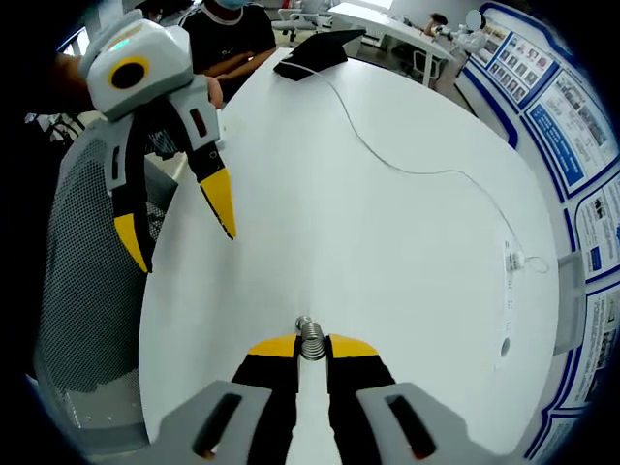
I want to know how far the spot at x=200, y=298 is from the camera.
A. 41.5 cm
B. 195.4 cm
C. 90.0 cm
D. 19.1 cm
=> D
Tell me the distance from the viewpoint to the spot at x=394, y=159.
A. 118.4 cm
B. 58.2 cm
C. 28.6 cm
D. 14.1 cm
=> C
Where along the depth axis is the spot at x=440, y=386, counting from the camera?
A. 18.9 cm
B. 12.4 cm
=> A
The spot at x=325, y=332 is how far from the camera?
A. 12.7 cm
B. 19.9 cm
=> B
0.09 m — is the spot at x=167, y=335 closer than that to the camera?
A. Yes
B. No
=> B
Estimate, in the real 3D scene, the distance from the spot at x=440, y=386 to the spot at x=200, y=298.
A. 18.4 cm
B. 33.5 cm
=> B
